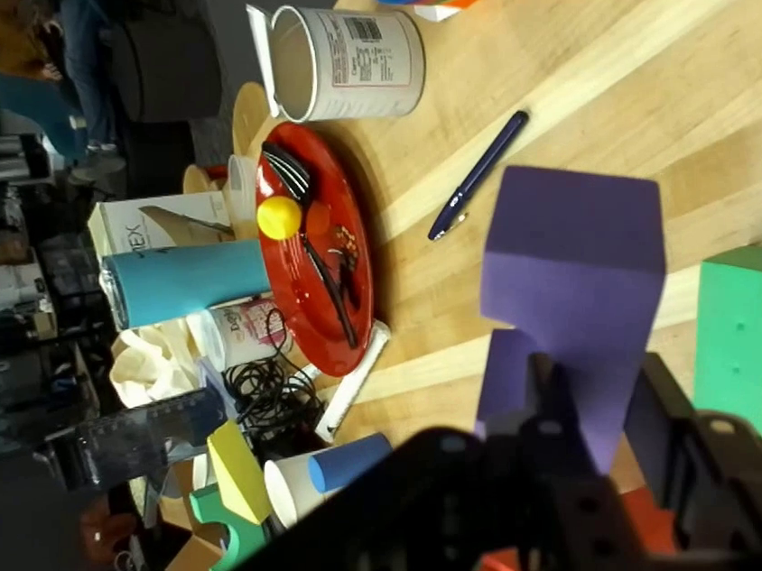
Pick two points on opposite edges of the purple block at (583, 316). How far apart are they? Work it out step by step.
Physical size ≈ 4.0 cm
Edge pixels: (480, 290), (650, 333)
Apparent size = sqrt((650 - 480)^2 + (333 - 290)^2) = 175 px
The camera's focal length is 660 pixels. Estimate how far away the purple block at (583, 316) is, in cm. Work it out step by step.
Distance = focal length * physical size / apparent size = 660 * 4.0 / 175 = 15.1 cm
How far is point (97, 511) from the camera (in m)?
5.385
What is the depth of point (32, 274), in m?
4.556
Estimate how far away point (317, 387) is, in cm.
78.1
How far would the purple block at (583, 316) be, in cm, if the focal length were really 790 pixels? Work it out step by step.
Distance = focal length * physical size / apparent size = 790 * 4.0 / 175 = 18.1 cm
